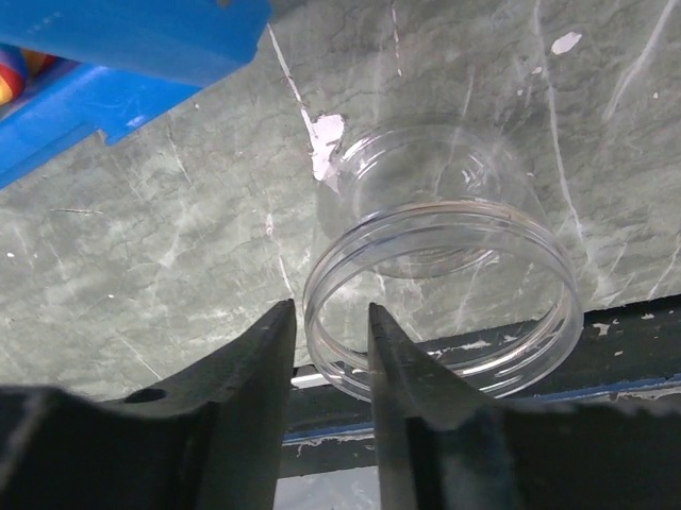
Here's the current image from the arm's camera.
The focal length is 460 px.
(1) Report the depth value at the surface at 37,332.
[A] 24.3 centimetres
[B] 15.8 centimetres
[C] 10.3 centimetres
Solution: A
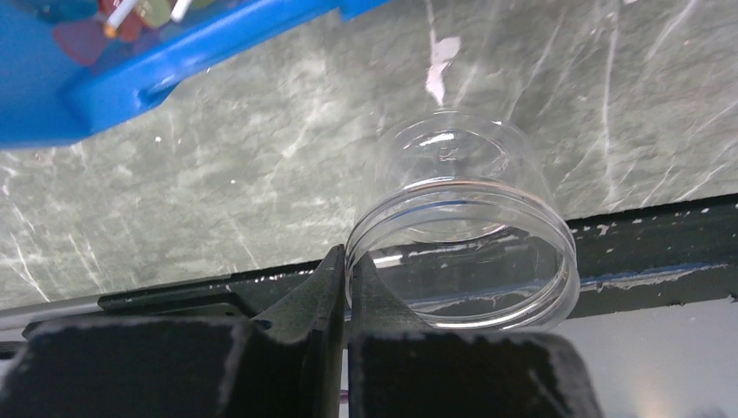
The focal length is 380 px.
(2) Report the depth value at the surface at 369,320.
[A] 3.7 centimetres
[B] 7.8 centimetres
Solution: B
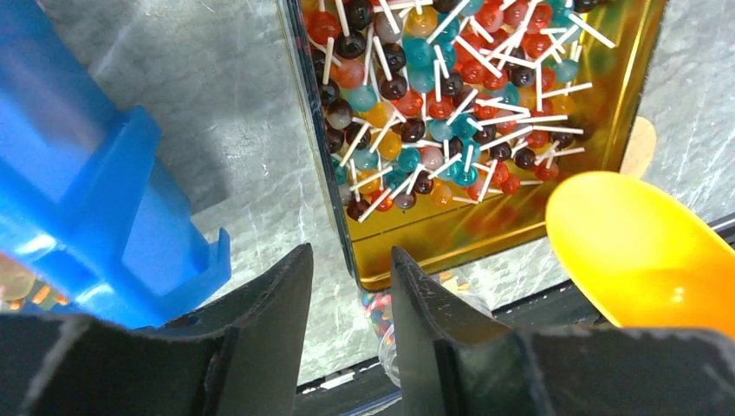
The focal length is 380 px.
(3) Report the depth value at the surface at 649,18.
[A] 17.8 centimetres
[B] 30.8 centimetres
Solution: A
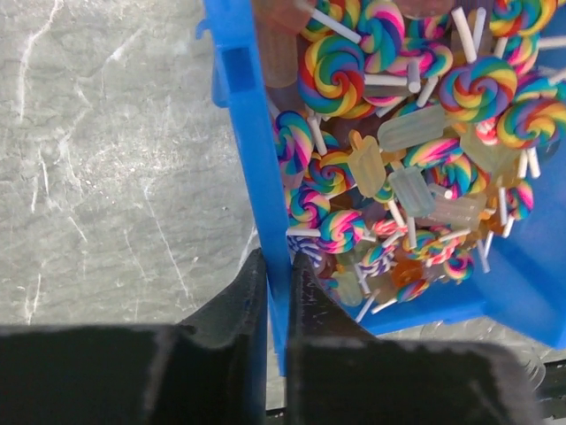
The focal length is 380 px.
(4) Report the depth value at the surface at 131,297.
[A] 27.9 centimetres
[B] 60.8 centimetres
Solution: A
